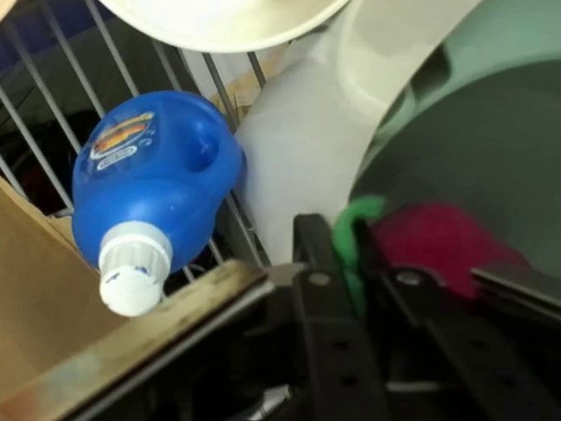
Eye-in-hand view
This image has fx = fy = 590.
What's the distance from my viewpoint to pixel (100, 167)? Tell me briefly. In camera coordinates, pixel (100, 167) has a depth of 9.0 inches.
What's the distance from my viewpoint to pixel (223, 153)? Tell me briefly. In camera coordinates, pixel (223, 153) has a depth of 9.2 inches.
What's the distance from my viewpoint to pixel (185, 378)? Tell me briefly. In camera coordinates, pixel (185, 378) has a depth of 3.9 inches.
